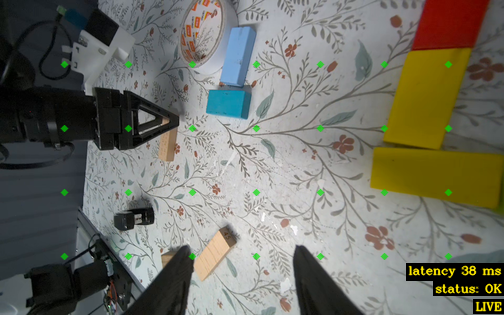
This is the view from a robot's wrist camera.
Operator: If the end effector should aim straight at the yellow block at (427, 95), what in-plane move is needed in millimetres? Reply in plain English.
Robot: 124 mm right and 68 mm up, then it's aligned.
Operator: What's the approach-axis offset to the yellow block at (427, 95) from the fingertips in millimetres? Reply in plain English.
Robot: Around 63 mm to go.
